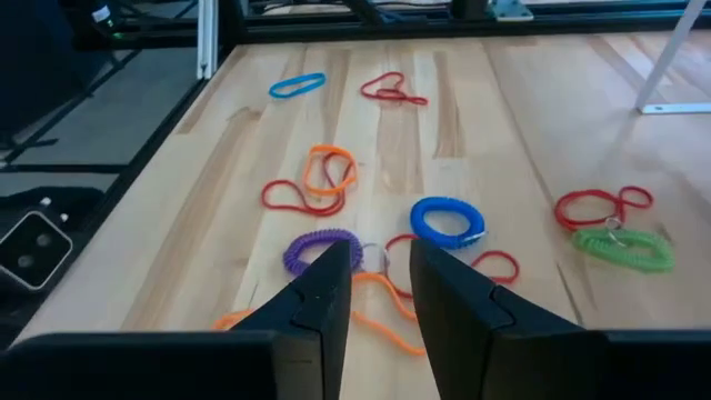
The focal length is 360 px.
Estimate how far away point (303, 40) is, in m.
0.553
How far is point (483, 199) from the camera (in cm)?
29.8
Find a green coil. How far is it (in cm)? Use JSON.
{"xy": [593, 240], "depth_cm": 25.8}
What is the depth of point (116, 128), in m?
0.415
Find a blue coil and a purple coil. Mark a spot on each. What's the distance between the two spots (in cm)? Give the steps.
Blue coil: at (448, 205), depth ≈ 28.7 cm
Purple coil: at (314, 238), depth ≈ 27.8 cm
Offset across the image ≈ 10.7 cm
Depth offset = 28.7 - 27.8 = 0.9 cm
Total distance = √(offset across the image² + depth offset²) = √(10.7² + 0.9²) = 10.7 cm
